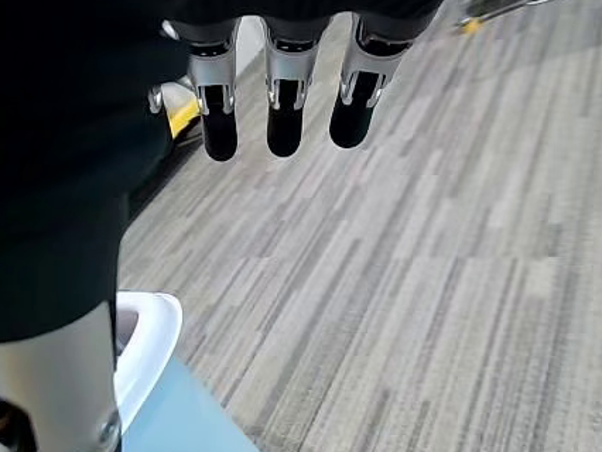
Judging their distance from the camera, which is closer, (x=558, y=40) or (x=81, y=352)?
(x=81, y=352)

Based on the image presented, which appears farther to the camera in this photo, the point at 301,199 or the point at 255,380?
the point at 301,199

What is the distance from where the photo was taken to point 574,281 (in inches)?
31.18

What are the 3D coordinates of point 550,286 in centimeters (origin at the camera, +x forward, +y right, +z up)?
(80.5, 41.7, -10.1)

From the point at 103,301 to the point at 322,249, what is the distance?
112.9cm

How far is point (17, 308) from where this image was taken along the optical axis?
0.184 feet

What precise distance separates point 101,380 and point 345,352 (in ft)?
2.88

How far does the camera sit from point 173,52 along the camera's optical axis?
0.197ft

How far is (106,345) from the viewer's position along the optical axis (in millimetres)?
69

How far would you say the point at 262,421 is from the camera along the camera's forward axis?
0.89 meters

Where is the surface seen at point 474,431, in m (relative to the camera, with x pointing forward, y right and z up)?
(0.687, 0.249, -0.300)

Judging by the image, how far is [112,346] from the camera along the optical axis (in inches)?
2.83

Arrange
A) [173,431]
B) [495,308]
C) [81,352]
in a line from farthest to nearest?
[495,308] → [173,431] → [81,352]

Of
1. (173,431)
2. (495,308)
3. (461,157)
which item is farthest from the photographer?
(461,157)

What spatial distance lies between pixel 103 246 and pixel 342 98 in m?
0.12

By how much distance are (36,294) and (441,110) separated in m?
1.45

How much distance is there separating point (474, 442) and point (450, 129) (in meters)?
0.87

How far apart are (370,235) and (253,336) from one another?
38.4 cm

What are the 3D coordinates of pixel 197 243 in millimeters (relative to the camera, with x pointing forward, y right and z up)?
(1602, -381, -67)

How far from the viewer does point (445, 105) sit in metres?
1.40

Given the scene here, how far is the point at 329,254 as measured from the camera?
1.16m

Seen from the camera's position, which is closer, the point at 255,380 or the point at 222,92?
the point at 222,92

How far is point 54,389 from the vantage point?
0.212ft
